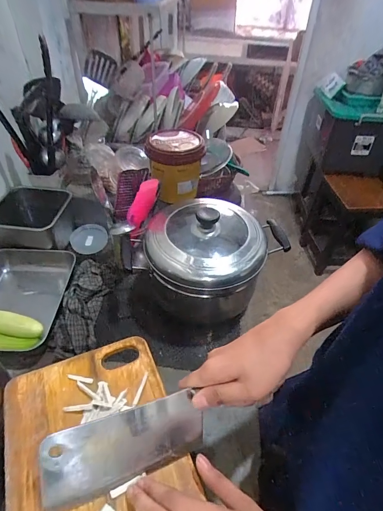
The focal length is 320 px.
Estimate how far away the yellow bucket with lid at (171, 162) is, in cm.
72.7
